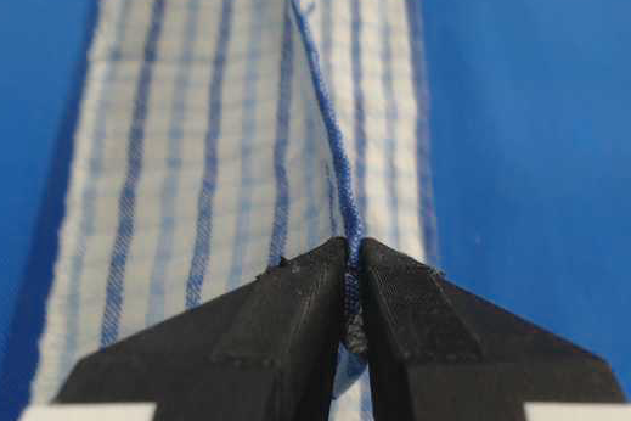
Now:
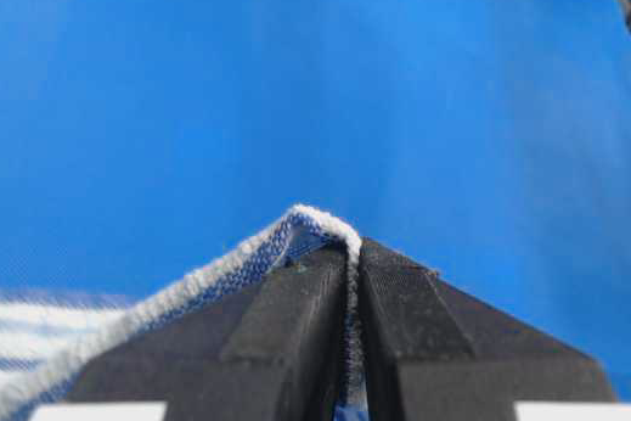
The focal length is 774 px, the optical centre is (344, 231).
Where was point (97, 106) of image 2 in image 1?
out of view
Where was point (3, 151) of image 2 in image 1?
out of view
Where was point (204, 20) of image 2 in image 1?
out of view
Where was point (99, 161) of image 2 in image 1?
out of view
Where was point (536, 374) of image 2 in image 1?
on the gripper
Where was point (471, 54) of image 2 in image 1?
out of view
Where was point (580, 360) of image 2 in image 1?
on the gripper
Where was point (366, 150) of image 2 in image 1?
out of view
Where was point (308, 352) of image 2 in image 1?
on the gripper
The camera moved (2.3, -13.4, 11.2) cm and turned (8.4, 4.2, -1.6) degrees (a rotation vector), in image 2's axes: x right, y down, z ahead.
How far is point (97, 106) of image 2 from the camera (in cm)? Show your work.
Same point in image 1: out of view, so can't triangulate
Depth ≈ 33.1 cm
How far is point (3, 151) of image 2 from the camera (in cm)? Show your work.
Same point in image 1: out of view, so can't triangulate
Depth ≈ 30.3 cm
